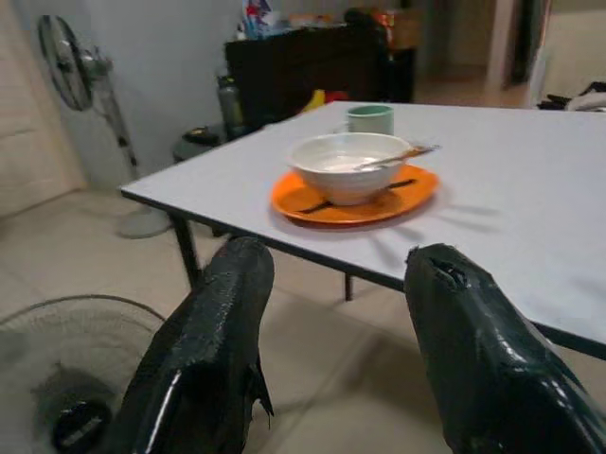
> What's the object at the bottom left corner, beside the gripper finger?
It's a fan with a round wire grille.
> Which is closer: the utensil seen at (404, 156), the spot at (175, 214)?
The utensil seen at (404, 156).
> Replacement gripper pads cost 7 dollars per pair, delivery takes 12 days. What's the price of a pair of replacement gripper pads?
7 dollars per pair
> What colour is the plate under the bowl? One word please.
Orange
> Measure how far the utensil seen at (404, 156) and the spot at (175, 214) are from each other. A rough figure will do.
353mm.
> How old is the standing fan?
The photo can't show how old the fan is.
